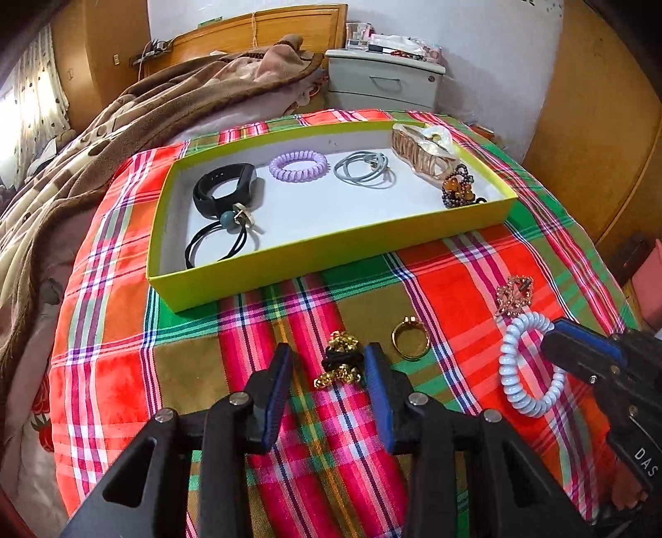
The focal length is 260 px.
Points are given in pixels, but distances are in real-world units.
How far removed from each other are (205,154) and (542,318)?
287mm

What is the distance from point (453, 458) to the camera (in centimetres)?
4.9

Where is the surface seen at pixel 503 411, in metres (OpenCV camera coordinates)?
(0.099, 0.071, 0.104)

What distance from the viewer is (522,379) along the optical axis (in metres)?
0.114

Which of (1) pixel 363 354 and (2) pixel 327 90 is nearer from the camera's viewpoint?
(1) pixel 363 354

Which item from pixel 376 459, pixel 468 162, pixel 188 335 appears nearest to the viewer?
pixel 376 459

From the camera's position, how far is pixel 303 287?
14.9 cm

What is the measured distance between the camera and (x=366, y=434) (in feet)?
0.340

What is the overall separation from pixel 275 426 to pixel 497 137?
1459mm

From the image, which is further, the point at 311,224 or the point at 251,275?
the point at 311,224

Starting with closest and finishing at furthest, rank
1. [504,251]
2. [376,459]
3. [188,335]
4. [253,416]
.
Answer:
[253,416] → [376,459] → [188,335] → [504,251]

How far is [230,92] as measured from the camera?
438 mm

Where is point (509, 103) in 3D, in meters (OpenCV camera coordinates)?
(0.913, -0.905, 0.774)

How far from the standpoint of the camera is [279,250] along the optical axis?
0.126 meters

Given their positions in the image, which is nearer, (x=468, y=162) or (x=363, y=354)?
(x=363, y=354)

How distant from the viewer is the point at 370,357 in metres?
0.108

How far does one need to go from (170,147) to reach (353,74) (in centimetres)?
71.4

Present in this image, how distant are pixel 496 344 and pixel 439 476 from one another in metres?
0.115

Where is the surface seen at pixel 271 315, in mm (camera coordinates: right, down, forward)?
(-31, 17, 137)

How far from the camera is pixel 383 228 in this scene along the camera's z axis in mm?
139

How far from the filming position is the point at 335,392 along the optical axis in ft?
0.383

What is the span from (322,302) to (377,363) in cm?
5.3
